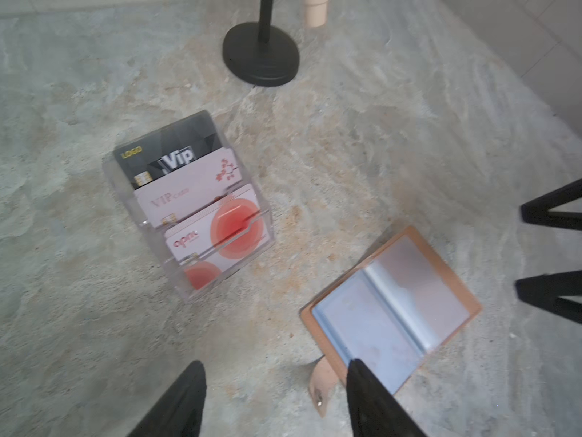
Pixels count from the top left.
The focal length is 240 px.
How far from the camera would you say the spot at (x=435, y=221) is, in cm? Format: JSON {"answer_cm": 31.0}
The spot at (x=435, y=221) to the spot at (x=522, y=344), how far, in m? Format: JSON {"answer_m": 0.146}
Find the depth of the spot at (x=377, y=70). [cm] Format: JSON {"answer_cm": 40.9}
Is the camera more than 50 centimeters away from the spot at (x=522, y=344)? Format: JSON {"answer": false}
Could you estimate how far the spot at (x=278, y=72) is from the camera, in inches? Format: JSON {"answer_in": 13.6}
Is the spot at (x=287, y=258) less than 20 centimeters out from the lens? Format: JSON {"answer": false}
